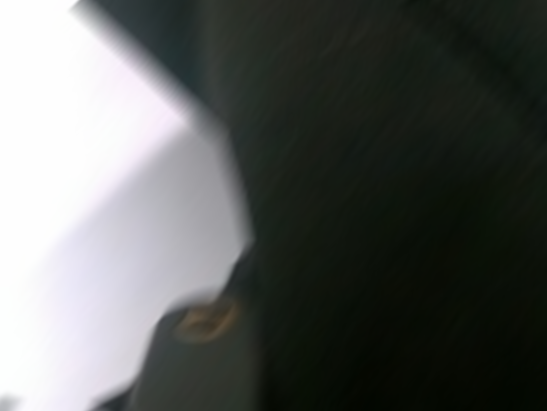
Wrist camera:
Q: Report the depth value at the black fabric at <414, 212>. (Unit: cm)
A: Approx. 7.0 centimetres
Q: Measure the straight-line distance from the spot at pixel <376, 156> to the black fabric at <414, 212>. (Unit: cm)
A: Approx. 0.8 centimetres
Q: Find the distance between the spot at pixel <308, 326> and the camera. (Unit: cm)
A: Approx. 7.2 centimetres
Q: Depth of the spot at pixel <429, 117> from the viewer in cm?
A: Approx. 7.1 centimetres
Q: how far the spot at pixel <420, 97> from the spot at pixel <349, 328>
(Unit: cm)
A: Approx. 2.7 centimetres
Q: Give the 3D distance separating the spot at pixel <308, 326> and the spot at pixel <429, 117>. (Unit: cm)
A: Approx. 2.7 centimetres
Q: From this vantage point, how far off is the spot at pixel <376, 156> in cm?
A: Approx. 7.2 centimetres
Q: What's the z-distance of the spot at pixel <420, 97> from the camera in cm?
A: Approx. 7.2 centimetres
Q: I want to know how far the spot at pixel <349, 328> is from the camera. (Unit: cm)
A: Approx. 7.1 centimetres
